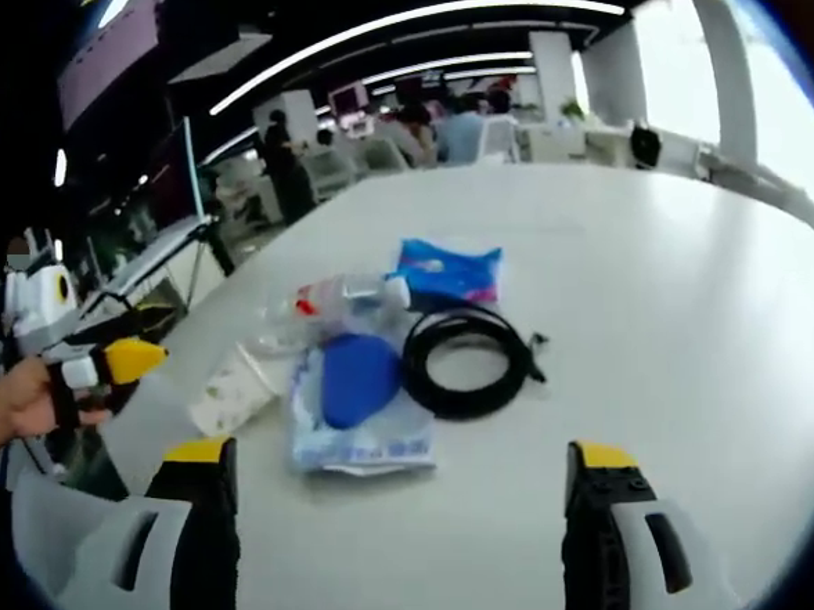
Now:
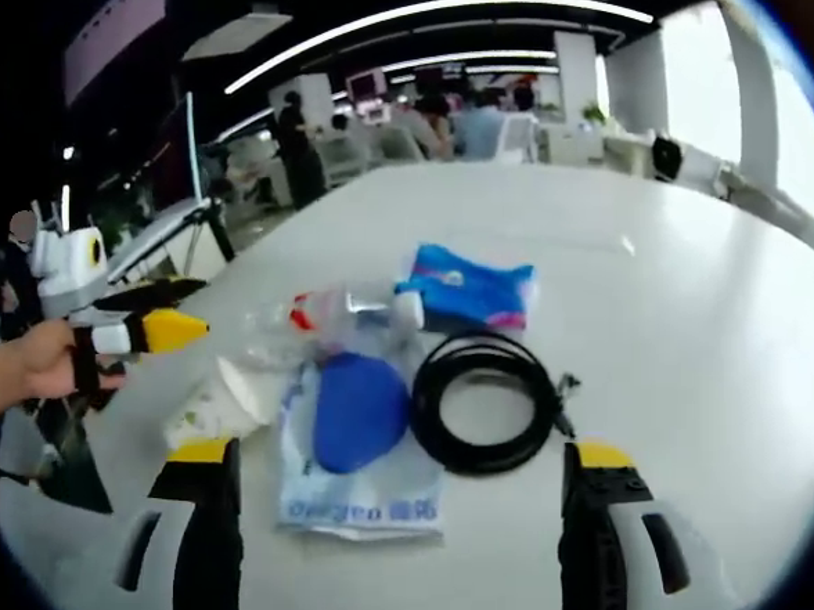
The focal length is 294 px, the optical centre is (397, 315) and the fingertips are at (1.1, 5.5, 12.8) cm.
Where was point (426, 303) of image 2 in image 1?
[411, 287]
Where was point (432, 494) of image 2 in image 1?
[425, 436]
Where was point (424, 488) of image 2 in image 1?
[417, 432]
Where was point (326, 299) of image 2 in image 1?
[326, 288]
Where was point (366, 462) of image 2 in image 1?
[366, 416]
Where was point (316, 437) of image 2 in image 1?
[323, 401]
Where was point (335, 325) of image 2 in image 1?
[335, 309]
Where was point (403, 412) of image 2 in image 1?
[396, 374]
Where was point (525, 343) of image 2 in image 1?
[498, 312]
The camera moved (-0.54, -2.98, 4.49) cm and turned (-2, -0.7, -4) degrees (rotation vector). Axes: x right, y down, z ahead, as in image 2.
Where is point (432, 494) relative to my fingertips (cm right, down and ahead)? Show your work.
Same point in image 1: (425, 436)
Lens distortion: too large to triangulate
Estimated depth: about 15.5 cm
Right of the camera: about 2.1 cm
Down from the camera: about 11.0 cm
Offset = (right, down, depth) - fingertips = (2.1, 11.0, 15.5) - (1.1, 5.5, 12.8) = (1.0, 5.5, 2.7) cm
Between the fingers? no
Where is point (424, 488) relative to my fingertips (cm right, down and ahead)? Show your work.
Same point in image 1: (417, 432)
Lens distortion: too large to triangulate
Estimated depth: about 15.9 cm
Right of the camera: about 1.6 cm
Down from the camera: about 10.8 cm
Offset = (right, down, depth) - fingertips = (1.6, 10.8, 15.9) - (1.1, 5.5, 12.8) = (0.5, 5.3, 3.1) cm
Between the fingers? no
